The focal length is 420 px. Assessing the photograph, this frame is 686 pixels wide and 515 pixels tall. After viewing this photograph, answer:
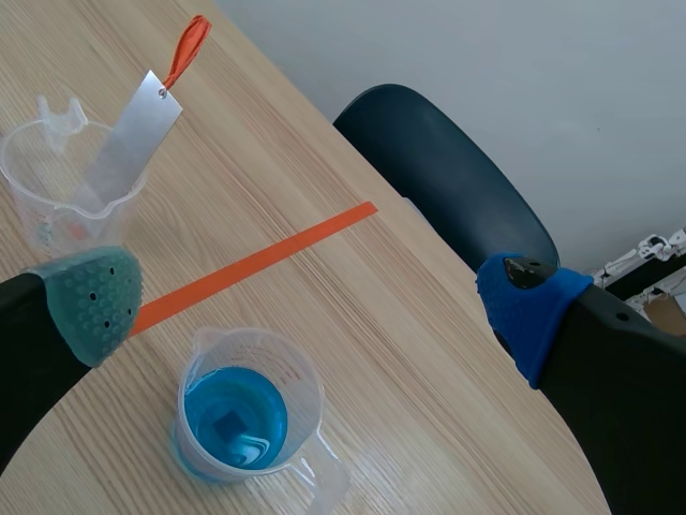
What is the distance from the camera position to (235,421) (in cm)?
32.2

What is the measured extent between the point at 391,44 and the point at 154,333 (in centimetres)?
104.9

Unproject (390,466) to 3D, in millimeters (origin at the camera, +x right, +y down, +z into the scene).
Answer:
(36, 188, 372)

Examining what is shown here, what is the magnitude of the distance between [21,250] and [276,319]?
21.6 centimetres

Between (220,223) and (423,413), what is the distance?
286mm

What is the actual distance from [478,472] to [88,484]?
1.096 feet

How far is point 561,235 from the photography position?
63.75 inches

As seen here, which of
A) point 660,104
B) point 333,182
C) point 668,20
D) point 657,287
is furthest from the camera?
point 657,287

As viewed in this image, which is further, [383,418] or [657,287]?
[657,287]

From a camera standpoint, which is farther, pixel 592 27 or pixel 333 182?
pixel 592 27

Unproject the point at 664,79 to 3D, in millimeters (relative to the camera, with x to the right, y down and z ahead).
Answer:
(874, -488, 1150)

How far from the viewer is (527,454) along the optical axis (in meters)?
0.450

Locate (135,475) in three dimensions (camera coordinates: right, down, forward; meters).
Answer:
(-0.147, 0.151, 0.284)

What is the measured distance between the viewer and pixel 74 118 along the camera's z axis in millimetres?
332

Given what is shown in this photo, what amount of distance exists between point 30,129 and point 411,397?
0.399 metres

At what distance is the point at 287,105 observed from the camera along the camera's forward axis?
2.043 feet

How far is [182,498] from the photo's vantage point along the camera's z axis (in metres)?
0.289

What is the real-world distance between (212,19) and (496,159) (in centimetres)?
100.6

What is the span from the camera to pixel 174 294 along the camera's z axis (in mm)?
372

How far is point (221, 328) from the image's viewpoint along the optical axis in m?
0.374

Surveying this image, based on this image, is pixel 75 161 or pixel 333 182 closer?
pixel 75 161

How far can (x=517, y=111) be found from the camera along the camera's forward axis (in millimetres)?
1254

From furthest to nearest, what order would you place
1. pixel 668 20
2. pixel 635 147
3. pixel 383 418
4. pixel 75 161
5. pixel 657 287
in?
pixel 657 287, pixel 635 147, pixel 668 20, pixel 383 418, pixel 75 161
